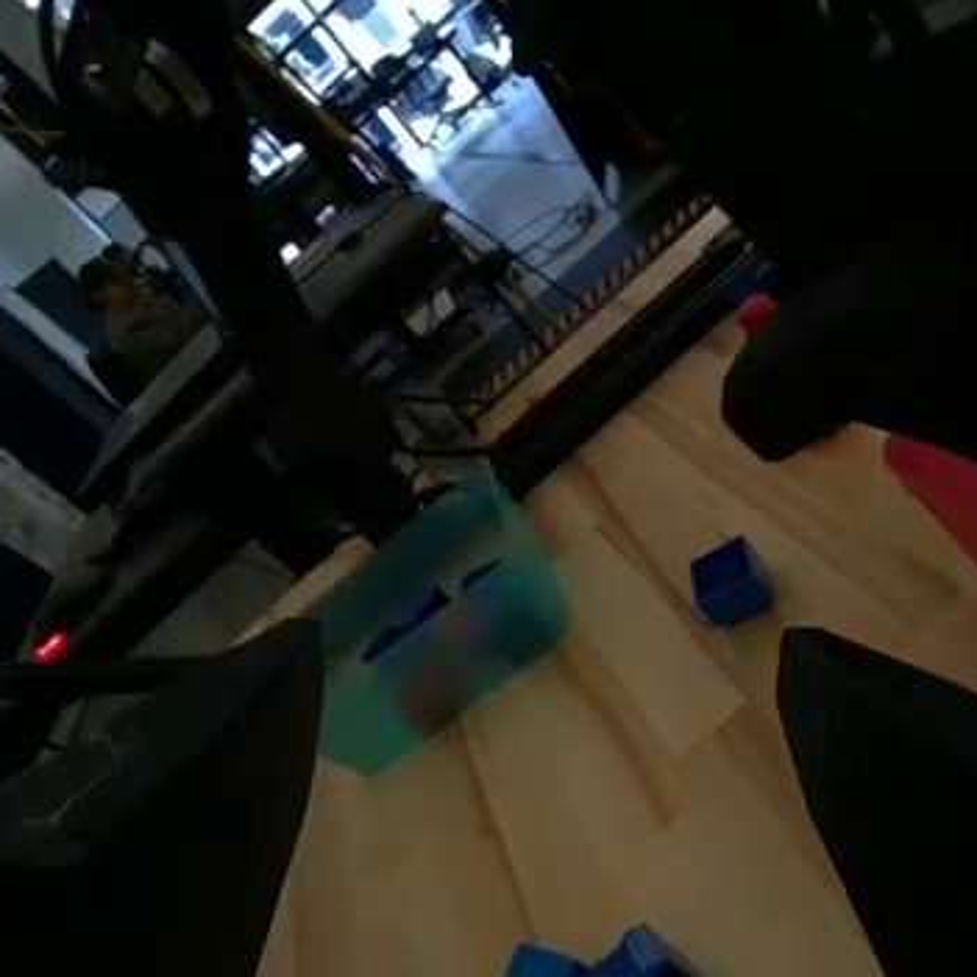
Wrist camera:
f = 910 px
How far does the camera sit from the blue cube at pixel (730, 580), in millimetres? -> The distance between the lens and the blue cube at pixel (730, 580) is 431 millimetres.
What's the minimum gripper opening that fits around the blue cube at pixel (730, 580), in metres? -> The physical width of the blue cube at pixel (730, 580) comes out to 0.035 metres.
